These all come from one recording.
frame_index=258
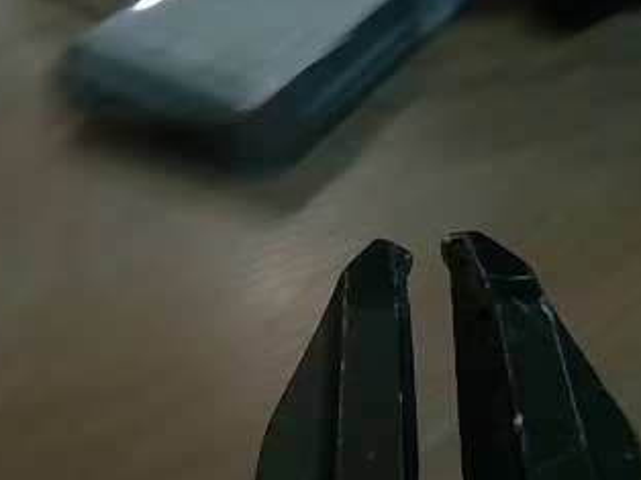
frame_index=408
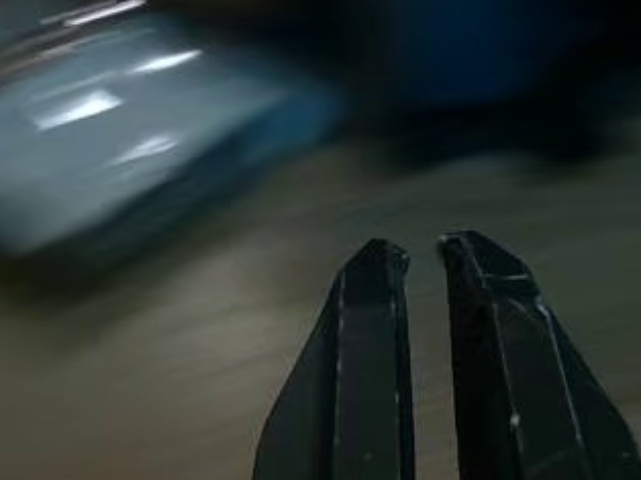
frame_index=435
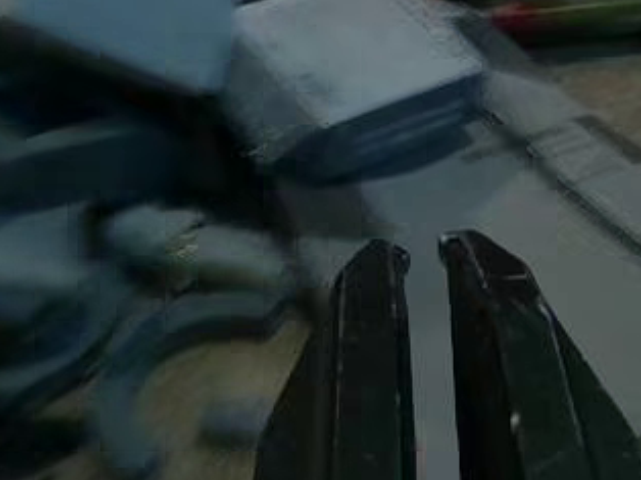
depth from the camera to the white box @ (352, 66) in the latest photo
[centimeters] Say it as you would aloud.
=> Twenty-seven centimetres
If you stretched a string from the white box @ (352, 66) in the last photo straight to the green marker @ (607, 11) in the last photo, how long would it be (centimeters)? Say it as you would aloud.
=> Sixteen centimetres
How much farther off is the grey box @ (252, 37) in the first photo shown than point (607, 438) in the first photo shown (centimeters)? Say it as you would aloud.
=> Fifteen centimetres
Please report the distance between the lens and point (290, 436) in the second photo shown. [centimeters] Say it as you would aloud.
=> Eight centimetres
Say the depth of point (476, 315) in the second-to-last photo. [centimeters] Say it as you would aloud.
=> Nine centimetres
